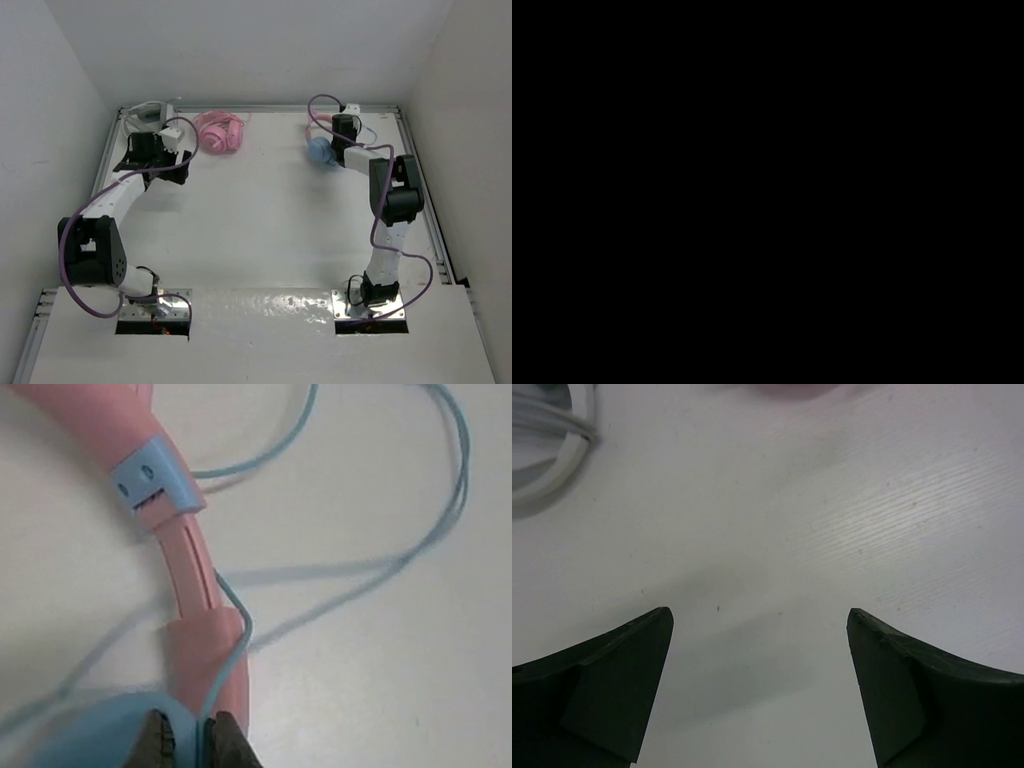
<question>Tell me how far into the scene point 119,494 sits, measured from the camera.
Options: 21.9cm | 10.6cm | 5.2cm</question>
<answer>21.9cm</answer>
<question>Compare the depth of point 198,648 and point 182,759. Which is farther?
Options: point 198,648 | point 182,759</question>
<answer>point 198,648</answer>
<question>Distance from point 119,494 to point 408,636?
Options: 1.2cm | 11.1cm | 5.3cm | 2.5cm</question>
<answer>11.1cm</answer>
<question>Less than 52cm between the lens and point 413,474?
Options: Yes | No</question>
<answer>Yes</answer>
<question>If you measured straight from point 198,648 to point 182,759 with a ruler, what would you get?
Options: 9.1cm | 18.7cm</question>
<answer>9.1cm</answer>
<question>Could you estimate how far point 57,541 is from the camera?
Options: 21.0cm | 85.2cm | 33.5cm | 53.4cm</question>
<answer>21.0cm</answer>
<question>Point 408,636 is how far from the camera?
Options: 23.4cm | 11.8cm</question>
<answer>23.4cm</answer>
<question>Compute the depth of point 259,517 in camera coordinates.
Options: 13.5cm | 23.0cm | 7.9cm</question>
<answer>23.0cm</answer>
